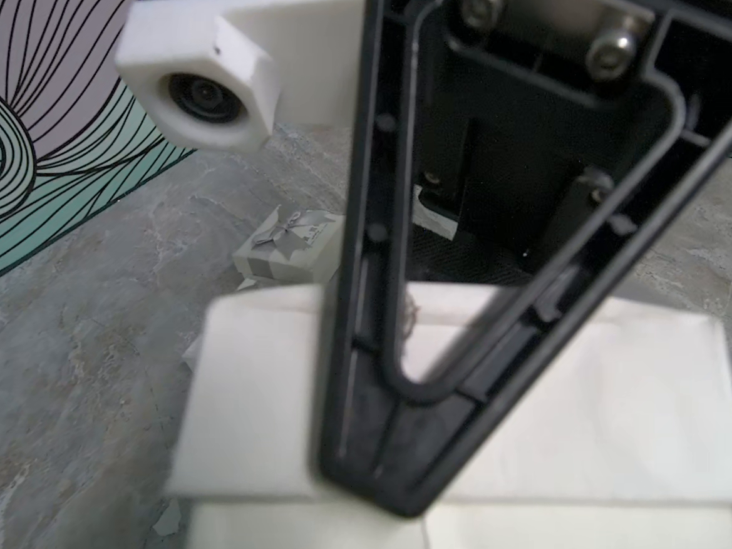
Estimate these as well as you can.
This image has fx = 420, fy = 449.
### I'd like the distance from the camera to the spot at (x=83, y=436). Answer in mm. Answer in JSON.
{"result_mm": 334}

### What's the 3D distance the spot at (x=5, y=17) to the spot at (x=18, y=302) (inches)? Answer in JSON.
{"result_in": 9.8}

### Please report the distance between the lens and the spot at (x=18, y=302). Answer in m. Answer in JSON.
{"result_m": 0.445}

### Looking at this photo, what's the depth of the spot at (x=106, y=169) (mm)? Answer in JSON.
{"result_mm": 566}

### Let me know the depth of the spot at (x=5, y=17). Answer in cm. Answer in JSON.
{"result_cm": 46.3}

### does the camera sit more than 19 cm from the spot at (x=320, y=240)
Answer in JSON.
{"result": true}

